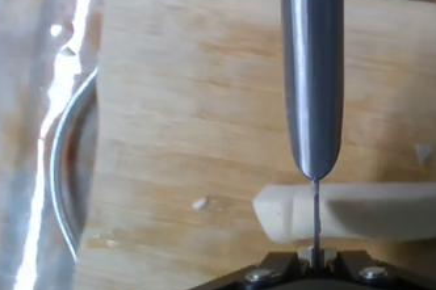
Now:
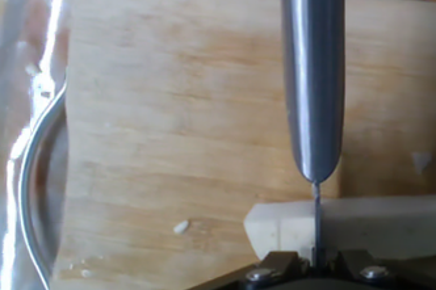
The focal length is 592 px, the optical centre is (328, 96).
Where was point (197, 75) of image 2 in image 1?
[219, 64]
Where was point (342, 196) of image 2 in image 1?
[347, 181]
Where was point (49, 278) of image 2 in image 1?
[77, 247]
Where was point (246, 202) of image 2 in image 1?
[259, 183]
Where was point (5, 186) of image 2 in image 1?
[37, 162]
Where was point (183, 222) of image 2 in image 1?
[201, 199]
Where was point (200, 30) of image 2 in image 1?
[223, 22]
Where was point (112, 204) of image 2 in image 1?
[136, 179]
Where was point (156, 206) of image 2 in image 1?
[177, 183]
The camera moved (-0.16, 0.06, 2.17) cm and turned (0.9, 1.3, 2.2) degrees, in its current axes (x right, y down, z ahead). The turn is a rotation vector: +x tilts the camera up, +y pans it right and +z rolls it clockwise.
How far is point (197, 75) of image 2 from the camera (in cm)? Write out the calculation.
Same point in image 1: (219, 64)
Lens distortion: small
Corrected for the turn = (219, 64) rotated by (-0.9, -1.3, -2.2) degrees = (204, 78)
Parallax in x = 204 - 197 = 7 px, too small to triangulate
Depth ≈ 29.0 cm
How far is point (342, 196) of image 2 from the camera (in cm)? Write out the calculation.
Same point in image 1: (347, 181)
Lens distortion: small
Corrected for the turn = (347, 181) rotated by (-0.9, -1.3, -2.2) degrees = (337, 190)
Parallax in y = 190 - 196 = -6 px, too small to triangulate
Depth ≈ 28.4 cm
